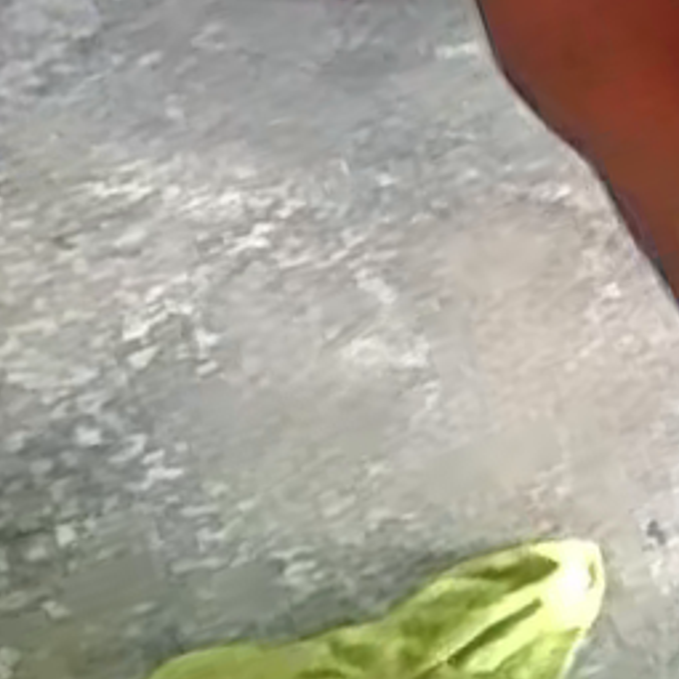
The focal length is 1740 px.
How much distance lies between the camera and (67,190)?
4.070ft

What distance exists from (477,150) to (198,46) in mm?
356

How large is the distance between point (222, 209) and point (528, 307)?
0.26 m

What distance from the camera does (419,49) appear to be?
1.44 m

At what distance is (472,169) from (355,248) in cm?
13.8

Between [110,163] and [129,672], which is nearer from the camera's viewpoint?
[129,672]

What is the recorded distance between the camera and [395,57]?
1442 mm

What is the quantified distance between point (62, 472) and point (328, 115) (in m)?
0.49

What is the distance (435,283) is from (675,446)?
0.22 meters

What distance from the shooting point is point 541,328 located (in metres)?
1.03

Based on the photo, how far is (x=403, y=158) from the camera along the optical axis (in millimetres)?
1251

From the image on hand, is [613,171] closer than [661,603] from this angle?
Yes

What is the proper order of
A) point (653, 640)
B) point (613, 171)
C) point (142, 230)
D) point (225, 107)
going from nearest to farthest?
point (613, 171) → point (653, 640) → point (142, 230) → point (225, 107)

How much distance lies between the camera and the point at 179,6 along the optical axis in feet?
5.21

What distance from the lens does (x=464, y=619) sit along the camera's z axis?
0.77 metres

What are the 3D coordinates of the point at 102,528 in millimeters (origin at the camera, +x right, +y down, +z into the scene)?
(-116, 93, 884)

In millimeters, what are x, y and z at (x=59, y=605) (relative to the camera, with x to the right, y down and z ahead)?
(-129, 123, 836)

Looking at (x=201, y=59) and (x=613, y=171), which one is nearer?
(x=613, y=171)

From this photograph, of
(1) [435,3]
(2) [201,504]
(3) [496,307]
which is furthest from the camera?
(1) [435,3]

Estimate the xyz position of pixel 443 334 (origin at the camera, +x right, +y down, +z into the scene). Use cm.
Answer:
(6.1, -0.3, 102.7)

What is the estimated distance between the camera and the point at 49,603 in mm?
839

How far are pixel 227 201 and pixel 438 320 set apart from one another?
238 millimetres

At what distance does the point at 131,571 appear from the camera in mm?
853
